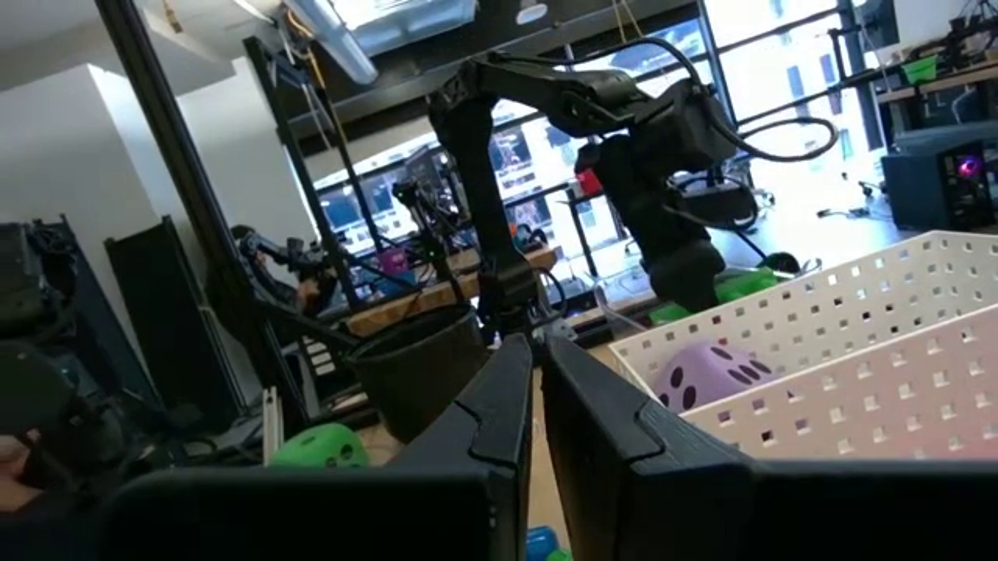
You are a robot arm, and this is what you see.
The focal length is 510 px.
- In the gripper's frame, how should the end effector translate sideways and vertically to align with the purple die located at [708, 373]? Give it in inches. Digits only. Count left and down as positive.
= -5, 5
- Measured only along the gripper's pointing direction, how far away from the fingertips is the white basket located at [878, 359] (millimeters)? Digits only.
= 143
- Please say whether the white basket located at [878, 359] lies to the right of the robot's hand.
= Yes.
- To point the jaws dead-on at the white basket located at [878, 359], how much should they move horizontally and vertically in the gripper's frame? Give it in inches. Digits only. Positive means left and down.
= -8, 3
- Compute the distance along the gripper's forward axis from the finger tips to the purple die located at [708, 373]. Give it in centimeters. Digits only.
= 21
